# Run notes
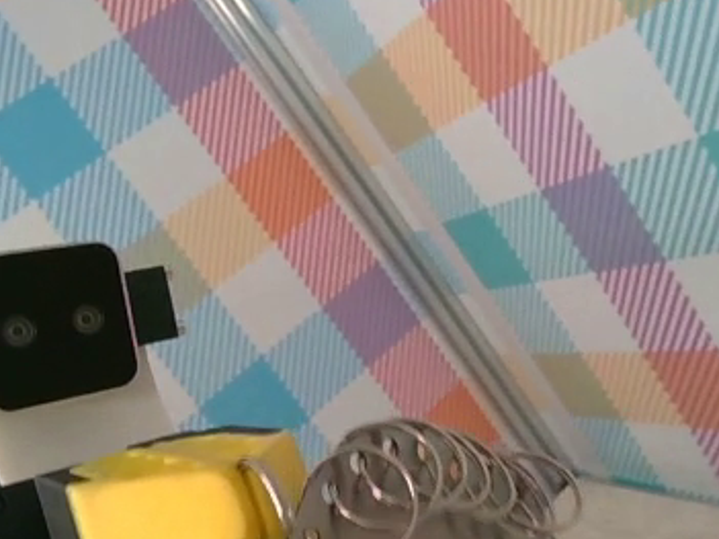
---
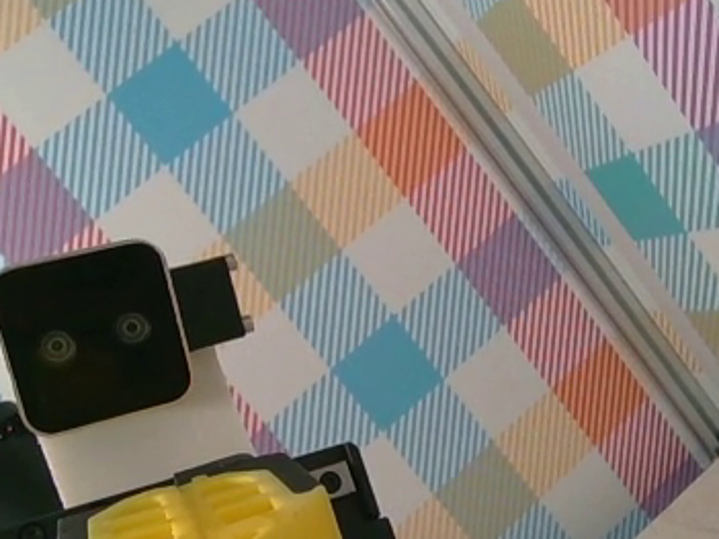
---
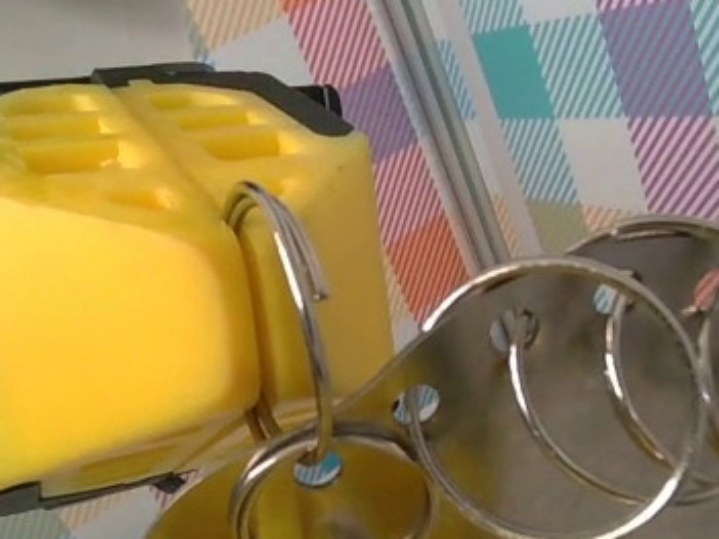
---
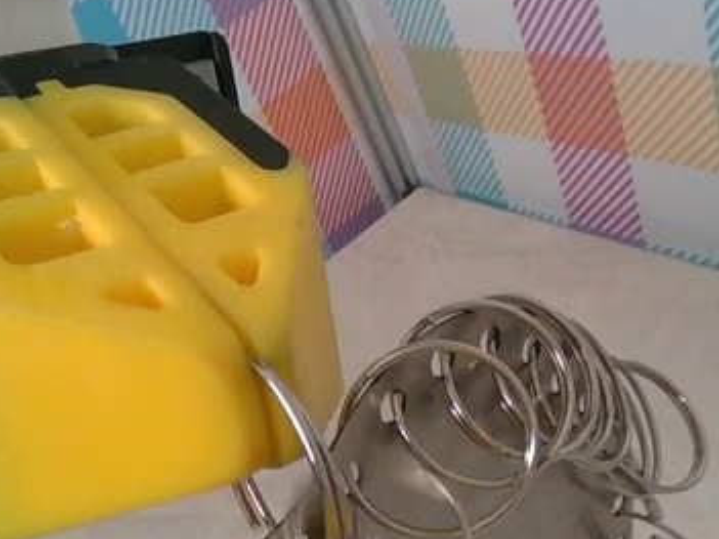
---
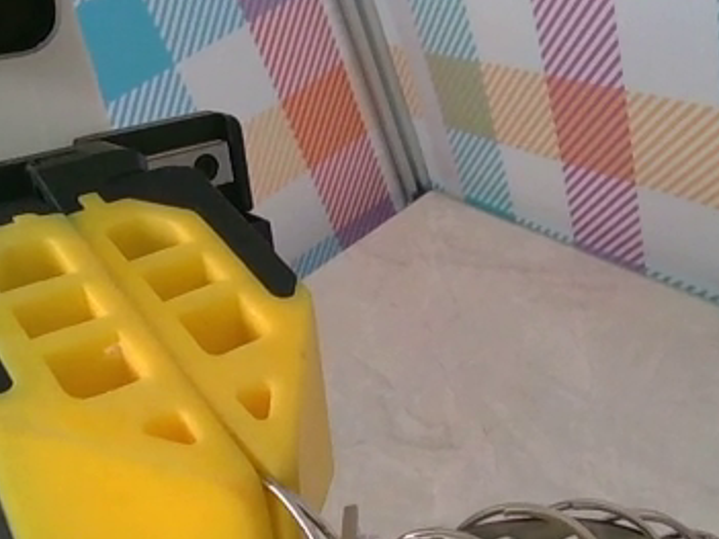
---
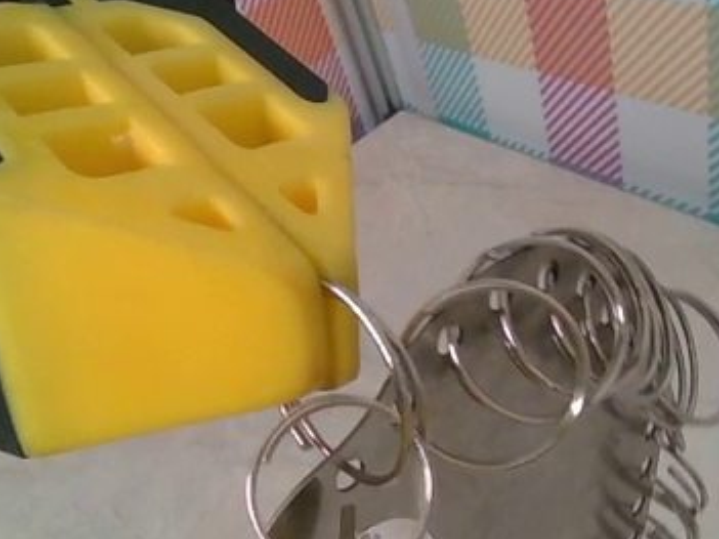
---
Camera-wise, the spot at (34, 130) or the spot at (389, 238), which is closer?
The spot at (34, 130)
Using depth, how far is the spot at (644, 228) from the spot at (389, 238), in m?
0.22 m
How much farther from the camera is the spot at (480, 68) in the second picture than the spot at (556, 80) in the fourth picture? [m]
0.14 m
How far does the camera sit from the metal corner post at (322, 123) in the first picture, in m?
0.90 m
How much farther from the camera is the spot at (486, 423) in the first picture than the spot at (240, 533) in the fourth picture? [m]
0.34 m
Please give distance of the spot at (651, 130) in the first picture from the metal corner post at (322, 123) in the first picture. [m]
0.41 m
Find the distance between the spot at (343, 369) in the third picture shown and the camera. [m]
0.08 m
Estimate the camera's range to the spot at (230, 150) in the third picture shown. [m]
0.09 m
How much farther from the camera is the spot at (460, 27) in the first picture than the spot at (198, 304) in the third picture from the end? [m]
0.58 m
